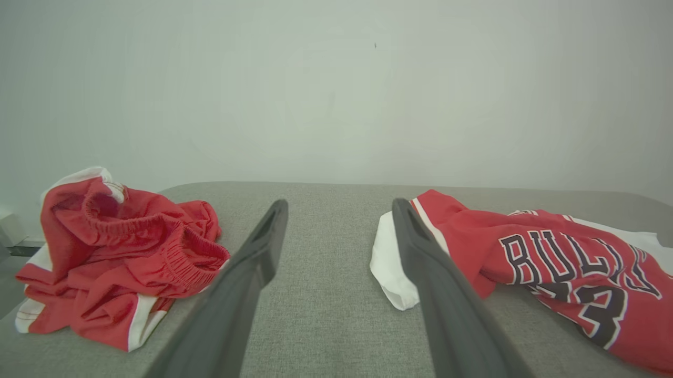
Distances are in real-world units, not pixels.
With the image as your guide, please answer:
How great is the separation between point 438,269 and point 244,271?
58mm

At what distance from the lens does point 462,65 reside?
21.14 inches

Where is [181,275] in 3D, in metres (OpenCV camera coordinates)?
(-0.130, 0.063, 0.210)

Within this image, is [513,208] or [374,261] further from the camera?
[513,208]

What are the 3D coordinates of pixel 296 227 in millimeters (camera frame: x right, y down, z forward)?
(-53, 36, 335)

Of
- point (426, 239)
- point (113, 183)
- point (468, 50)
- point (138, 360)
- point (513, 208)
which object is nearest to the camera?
point (426, 239)

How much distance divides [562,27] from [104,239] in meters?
0.841

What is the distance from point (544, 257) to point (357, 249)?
18.8 cm

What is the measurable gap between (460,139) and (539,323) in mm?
473

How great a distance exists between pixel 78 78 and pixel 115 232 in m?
0.558

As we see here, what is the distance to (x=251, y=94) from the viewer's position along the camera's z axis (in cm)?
54.5

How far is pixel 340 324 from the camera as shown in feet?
0.724

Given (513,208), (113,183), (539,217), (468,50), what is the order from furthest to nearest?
(468,50) → (513,208) → (539,217) → (113,183)

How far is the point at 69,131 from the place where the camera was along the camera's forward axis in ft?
1.829

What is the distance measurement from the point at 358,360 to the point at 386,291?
0.064 meters

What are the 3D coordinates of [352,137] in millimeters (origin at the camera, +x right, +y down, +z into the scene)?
(35, -145, 594)

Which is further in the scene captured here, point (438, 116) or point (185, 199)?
point (438, 116)

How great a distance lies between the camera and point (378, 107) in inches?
22.35

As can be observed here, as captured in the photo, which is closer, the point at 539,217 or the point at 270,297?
the point at 270,297

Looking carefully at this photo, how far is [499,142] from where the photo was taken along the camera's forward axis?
61.3 centimetres

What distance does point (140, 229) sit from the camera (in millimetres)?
220

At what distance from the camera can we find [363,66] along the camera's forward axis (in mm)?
530

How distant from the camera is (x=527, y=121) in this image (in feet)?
1.947
